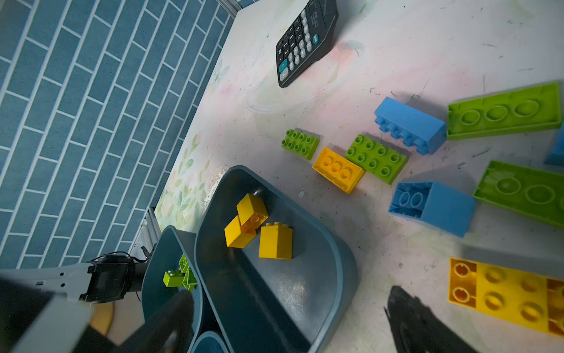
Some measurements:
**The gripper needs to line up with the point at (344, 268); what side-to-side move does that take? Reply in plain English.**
I'd say 5.1cm right.

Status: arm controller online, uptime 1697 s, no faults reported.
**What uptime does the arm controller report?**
1697 s

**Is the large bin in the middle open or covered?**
It is open at the top, with no lid on it.

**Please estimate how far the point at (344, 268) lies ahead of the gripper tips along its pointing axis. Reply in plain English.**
About 5.6cm, forward only.

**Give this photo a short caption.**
Sorting toy bricks into bins

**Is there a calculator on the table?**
Yes, there is.

